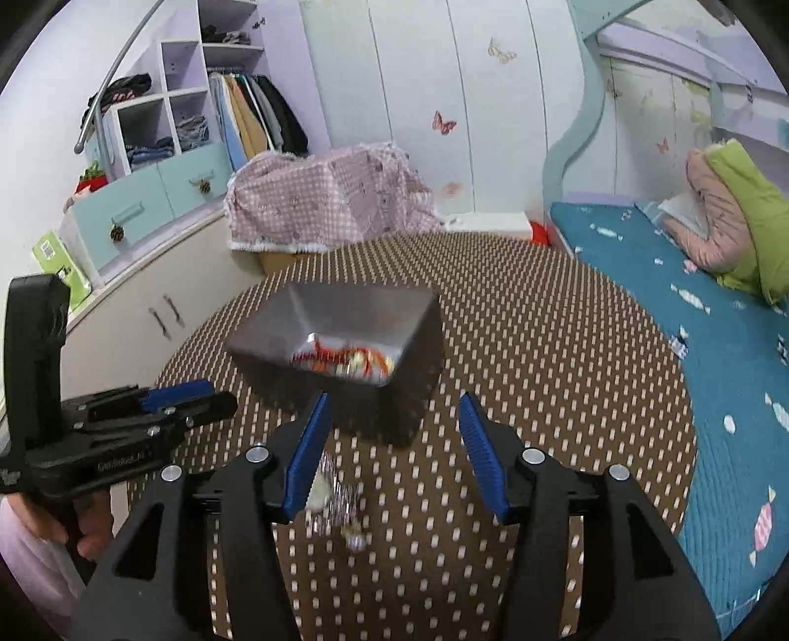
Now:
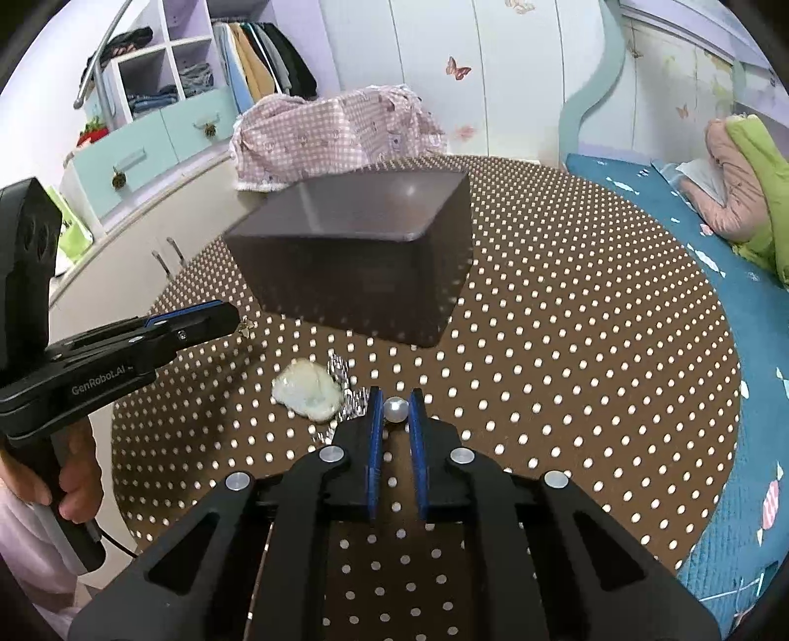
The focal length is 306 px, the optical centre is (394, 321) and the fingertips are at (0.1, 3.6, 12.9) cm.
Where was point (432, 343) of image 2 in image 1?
[406, 444]
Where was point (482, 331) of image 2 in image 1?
[448, 433]
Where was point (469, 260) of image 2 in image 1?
[442, 363]
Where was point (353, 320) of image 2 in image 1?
[340, 420]
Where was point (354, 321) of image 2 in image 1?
[340, 421]
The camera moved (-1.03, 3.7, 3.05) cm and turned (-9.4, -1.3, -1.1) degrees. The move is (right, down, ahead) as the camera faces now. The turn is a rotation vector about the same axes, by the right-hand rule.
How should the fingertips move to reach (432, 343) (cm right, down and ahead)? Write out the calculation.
Same point in image 1: (406, 444)
Lens distortion: too large to triangulate
Depth ≈ 16.5 cm
Right of the camera = (x − centre x) × depth / focal length = (432 − 394) × 16.5 / 306 = 2.0 cm
Down from the camera = (y − centre y) × depth / focal length = (343 − 321) × 16.5 / 306 = 1.2 cm
Offset = (right, down, depth) − fingertips = (2.0, 1.2, 16.5) − (0.1, 3.6, 12.9) = (1.9, -2.4, 3.6) cm
Between the fingers? no
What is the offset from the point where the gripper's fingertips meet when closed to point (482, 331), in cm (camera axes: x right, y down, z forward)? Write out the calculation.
Same point in image 1: (448, 433)
Lens distortion: too large to triangulate
Depth ≈ 16.9 cm
Right of the camera = (x − centre x) × depth / focal length = (482 − 394) × 16.9 / 306 = 4.9 cm
Down from the camera = (y − centre y) × depth / focal length = (331 − 321) × 16.9 / 306 = 0.6 cm
Offset = (right, down, depth) − fingertips = (4.9, 0.6, 16.9) − (0.1, 3.6, 12.9) = (4.8, -3.0, 4.0) cm
Between the fingers? no
